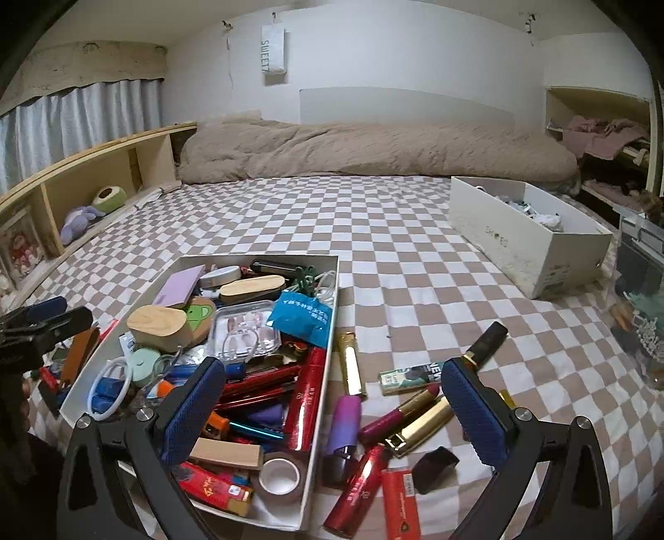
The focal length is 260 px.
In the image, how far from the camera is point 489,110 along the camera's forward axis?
92.1 cm

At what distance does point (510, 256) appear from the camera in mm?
351

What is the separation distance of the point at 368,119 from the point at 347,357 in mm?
1212

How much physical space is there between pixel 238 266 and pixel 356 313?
0.176 meters

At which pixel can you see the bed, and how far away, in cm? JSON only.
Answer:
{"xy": [394, 258], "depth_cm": 42.4}

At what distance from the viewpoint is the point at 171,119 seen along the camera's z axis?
3.481 feet

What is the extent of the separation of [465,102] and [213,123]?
125.2 centimetres

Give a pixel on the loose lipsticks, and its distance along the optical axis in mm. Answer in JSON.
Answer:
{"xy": [399, 413], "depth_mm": 183}

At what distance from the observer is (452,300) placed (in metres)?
0.324

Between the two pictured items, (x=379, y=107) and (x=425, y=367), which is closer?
(x=425, y=367)

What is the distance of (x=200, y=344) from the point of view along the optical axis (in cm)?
24.1

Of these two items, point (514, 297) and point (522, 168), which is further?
point (522, 168)

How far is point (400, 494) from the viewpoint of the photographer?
0.423 feet

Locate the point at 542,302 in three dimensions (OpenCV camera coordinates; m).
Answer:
(0.320, 0.025, 0.300)

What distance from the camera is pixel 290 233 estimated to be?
1.718ft

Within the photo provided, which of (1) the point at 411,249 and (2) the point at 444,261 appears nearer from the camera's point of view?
(2) the point at 444,261

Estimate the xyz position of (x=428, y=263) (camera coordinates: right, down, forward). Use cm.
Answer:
(15.6, -3.7, 40.8)

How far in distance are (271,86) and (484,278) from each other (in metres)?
1.310

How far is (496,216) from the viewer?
1.212 feet
